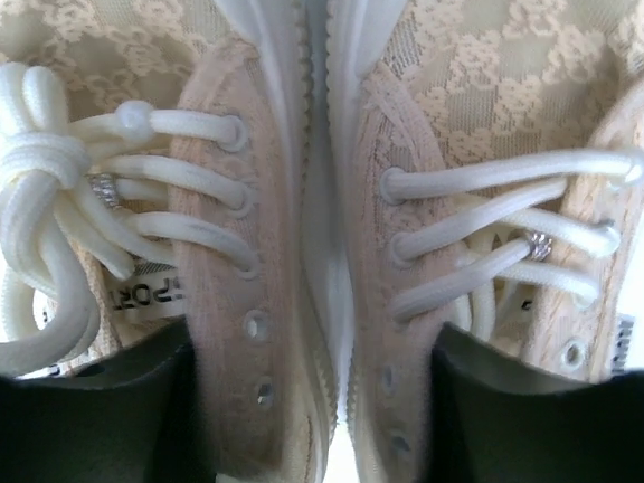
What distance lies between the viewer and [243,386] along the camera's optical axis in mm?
102

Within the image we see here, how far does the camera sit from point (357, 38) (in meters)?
0.10

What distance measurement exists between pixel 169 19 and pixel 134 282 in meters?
0.07

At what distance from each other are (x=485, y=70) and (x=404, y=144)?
0.04 meters

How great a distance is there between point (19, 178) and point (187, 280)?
4.0 cm

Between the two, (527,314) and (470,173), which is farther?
(527,314)

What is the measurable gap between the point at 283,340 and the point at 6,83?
84 mm

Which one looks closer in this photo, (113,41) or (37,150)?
(37,150)

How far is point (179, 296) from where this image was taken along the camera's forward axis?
10.6cm

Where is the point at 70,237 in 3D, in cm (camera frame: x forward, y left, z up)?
(9.8, 5.7, 0.1)

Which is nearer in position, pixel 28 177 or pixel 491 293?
pixel 28 177

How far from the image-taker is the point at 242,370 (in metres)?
0.10

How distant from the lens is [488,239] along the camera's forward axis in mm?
115

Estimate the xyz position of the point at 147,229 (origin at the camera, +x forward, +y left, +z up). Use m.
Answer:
(0.098, 0.039, 0.003)

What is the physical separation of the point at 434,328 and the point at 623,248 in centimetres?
5.6

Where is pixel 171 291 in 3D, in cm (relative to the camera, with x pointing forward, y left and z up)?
(10.6, 3.7, -1.2)

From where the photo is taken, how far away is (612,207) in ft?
0.36

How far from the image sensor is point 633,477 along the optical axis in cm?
3.8

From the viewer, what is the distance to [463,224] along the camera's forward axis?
0.10 meters

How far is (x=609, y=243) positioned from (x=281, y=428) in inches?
3.74

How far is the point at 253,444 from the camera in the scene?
10.5cm
